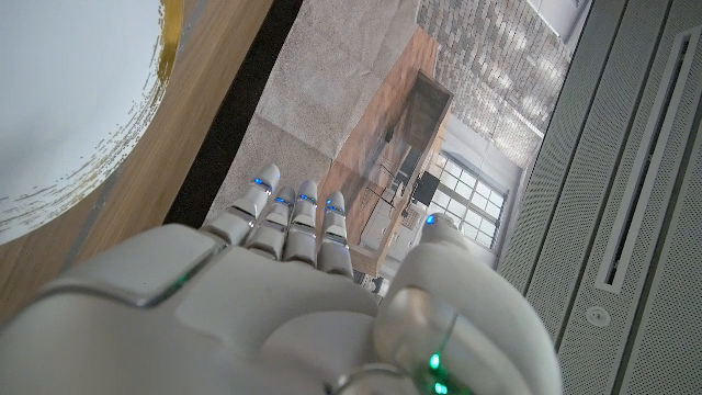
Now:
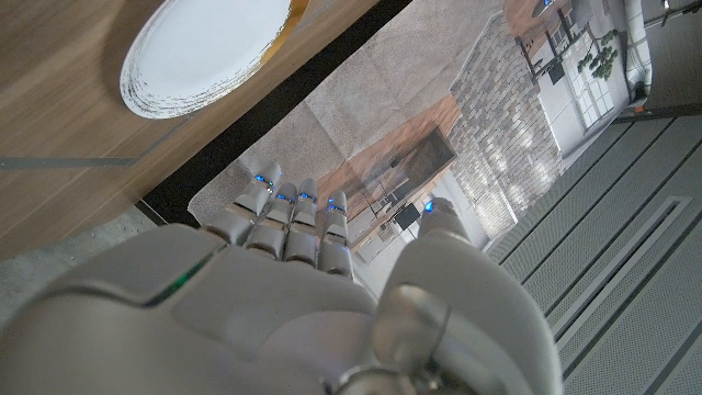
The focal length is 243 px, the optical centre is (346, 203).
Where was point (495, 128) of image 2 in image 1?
[482, 44]
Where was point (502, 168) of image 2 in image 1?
[507, 84]
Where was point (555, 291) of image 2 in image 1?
[598, 188]
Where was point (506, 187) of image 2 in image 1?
[517, 103]
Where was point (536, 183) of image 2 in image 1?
[548, 84]
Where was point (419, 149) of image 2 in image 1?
[409, 107]
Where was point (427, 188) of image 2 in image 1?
[435, 146]
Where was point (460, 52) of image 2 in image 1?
out of view
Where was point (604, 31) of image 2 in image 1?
out of view
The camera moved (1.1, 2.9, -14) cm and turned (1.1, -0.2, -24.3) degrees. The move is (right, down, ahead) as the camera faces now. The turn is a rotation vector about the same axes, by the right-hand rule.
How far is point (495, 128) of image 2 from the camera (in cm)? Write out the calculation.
In image 1: (482, 44)
Lens distortion: small, but non-square pixels can throw off triangulation
Estimated depth ≈ 82.8 cm
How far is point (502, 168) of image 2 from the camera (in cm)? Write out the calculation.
In image 1: (507, 84)
Lens distortion: small, but non-square pixels can throw off triangulation
Estimated depth ≈ 85.9 cm
